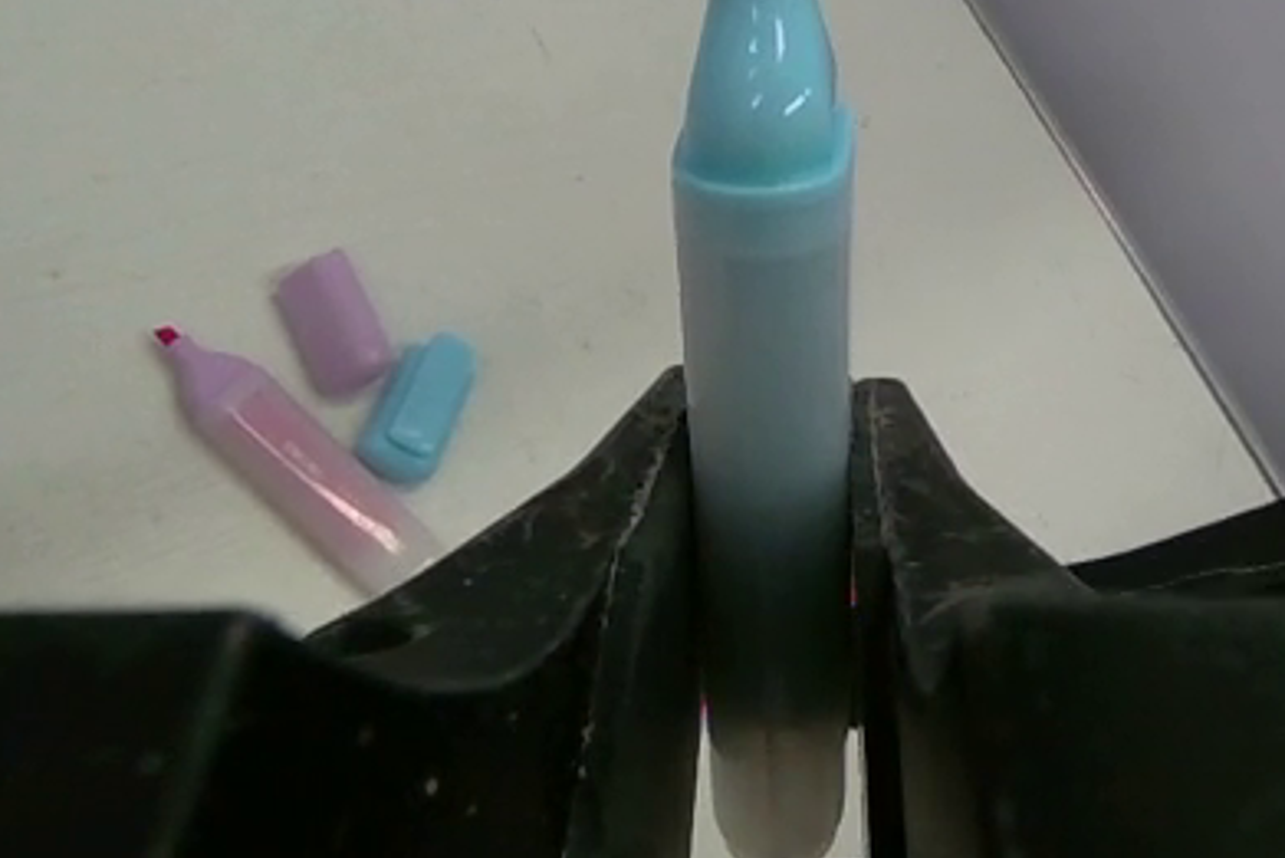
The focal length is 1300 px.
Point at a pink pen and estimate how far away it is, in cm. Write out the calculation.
Pixel: (300, 468)
Edge pixels: (254, 487), (318, 421)
Size in pixels = √((318 − 254)² + (487 − 421)²) = 92 px
Actual size ≈ 2.5 cm
Distance = focal length × actual size / size in pixels = 1300 × 2.5 / 92 = 35.3 cm
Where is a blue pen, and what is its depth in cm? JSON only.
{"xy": [767, 129], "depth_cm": 9.9}
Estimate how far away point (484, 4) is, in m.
0.497
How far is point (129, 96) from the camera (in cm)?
39.6
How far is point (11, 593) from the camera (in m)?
0.320
